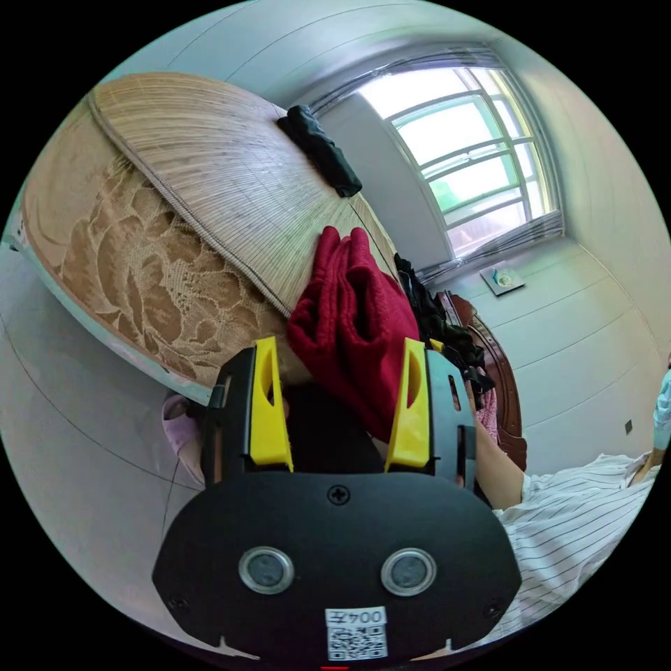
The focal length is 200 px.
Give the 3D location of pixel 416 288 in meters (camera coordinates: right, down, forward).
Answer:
(0.556, -0.376, 1.343)

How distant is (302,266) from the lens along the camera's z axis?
13.29 inches

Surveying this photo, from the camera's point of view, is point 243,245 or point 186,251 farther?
point 243,245

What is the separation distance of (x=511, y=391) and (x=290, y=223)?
95.27 inches

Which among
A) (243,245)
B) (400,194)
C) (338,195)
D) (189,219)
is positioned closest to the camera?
(189,219)

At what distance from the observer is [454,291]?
9.659 feet

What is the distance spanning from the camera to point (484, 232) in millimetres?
2557

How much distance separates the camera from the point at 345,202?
869mm

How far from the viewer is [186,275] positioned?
0.575 ft

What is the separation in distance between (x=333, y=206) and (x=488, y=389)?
58.55 inches

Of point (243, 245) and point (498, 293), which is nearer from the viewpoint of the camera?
point (243, 245)

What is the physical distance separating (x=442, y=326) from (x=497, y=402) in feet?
4.188

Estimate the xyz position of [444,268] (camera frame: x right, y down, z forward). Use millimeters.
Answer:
(1788, -1211, 2946)

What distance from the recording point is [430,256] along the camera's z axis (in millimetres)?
2898

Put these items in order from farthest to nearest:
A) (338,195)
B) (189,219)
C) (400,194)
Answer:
(400,194), (338,195), (189,219)

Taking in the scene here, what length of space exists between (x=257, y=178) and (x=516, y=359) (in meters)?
2.758

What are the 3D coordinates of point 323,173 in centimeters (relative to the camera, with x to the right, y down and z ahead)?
(-7.5, -76.3, 71.2)

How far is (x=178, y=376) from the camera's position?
258mm

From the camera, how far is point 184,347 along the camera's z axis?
0.212 metres

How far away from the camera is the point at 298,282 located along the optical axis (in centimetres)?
30.5

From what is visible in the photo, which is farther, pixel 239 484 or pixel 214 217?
pixel 214 217

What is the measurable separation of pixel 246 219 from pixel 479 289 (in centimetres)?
345.3

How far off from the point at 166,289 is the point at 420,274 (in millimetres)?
3477
